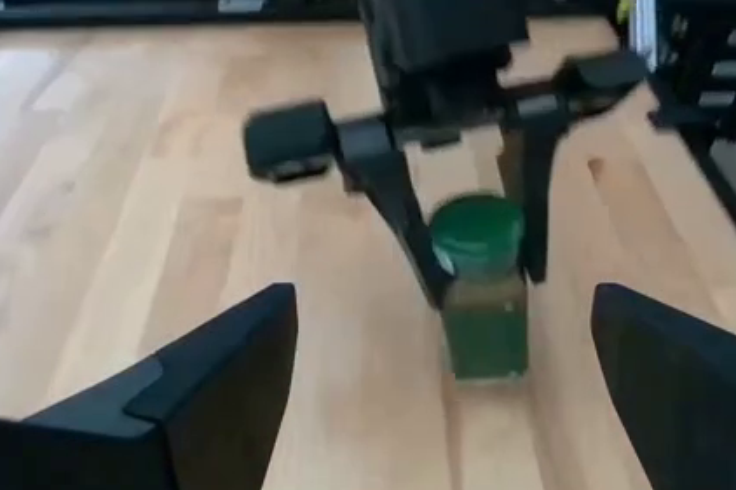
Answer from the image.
Is the green-lidded jar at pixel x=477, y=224 positioned to the left or right of the gripper in this frame? Format: JSON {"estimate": "right"}
How far should the end effector advance along its axis to be level with the green-lidded jar? Report lengths in millimetres. Format: JSON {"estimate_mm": 146}
